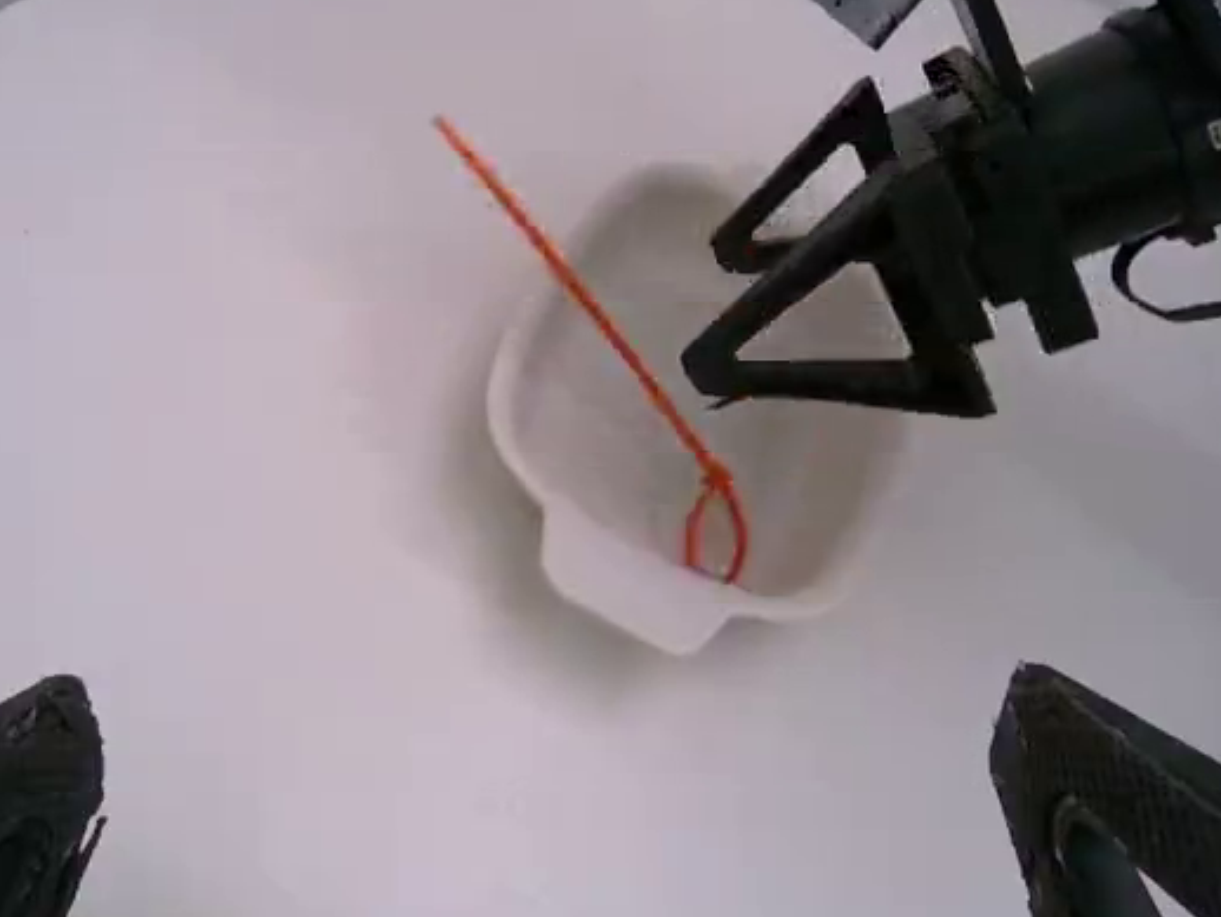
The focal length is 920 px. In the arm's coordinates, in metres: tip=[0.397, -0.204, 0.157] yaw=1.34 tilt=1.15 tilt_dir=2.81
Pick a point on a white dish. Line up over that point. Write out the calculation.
White dish: pixel (597, 571)
Going straight down, the gripper lands: below the image
Gap right in the image ≈ 0.048 m
Gap up in the image ≈ 0.097 m
Image right, in the arm's axes = (cos(yaw), sin(yaw)) = (cos(1.34), sin(1.34)) = (0.229, 0.973)
Image up, in the arm's axes = (-sin(yaw), cos(yaw)) = (-0.973, 0.229)
Move = gap right × image right + gap up × image up = 0.048 × (0.229, 0.973) + 0.097 × (-0.973, 0.229) = (-0.083, 0.069) m
New position = tip + move = (0.397, -0.204) + (-0.083, 0.069) = (0.314, -0.135) m
Distance to move = √((-0.083)² + 0.069²) = 0.108 m
Lined up before the move (within 0.02 m)? 0.108 ≥ 0.02, so no
